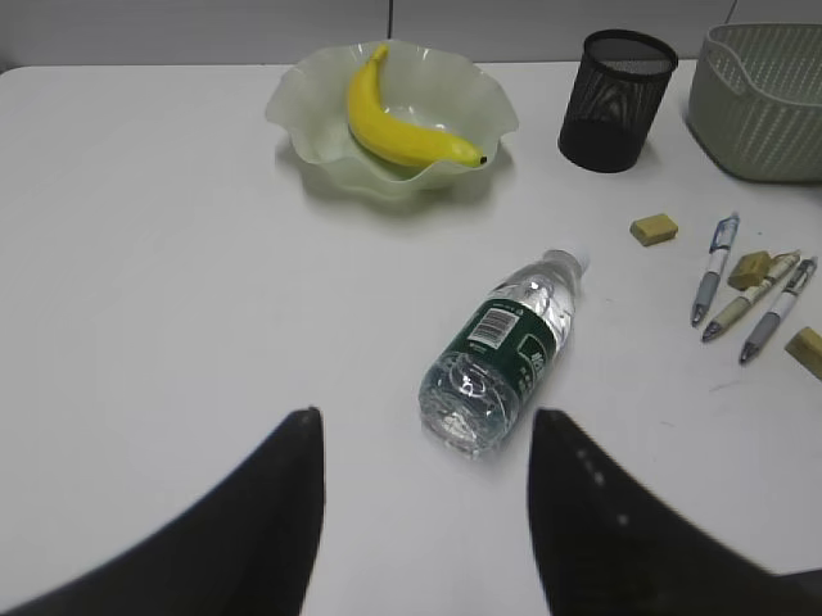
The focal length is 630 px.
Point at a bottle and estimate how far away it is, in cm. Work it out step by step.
Position in the image: (475, 390)
Endpoints: (472, 318), (547, 368)
Span in the image = sqrt((547 - 472)^2 + (368 - 318)^2) = 90 px
True span: about 5.5 cm
Distance from the camera = focal length * true span / span in the image = 630 * 5.5 / 90 = 38.5 cm
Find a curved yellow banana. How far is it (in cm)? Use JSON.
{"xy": [406, 144], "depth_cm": 52.9}
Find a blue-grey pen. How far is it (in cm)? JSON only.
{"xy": [726, 230], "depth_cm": 53.7}
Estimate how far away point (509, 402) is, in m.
0.361
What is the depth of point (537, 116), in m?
0.645
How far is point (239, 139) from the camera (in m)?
0.580
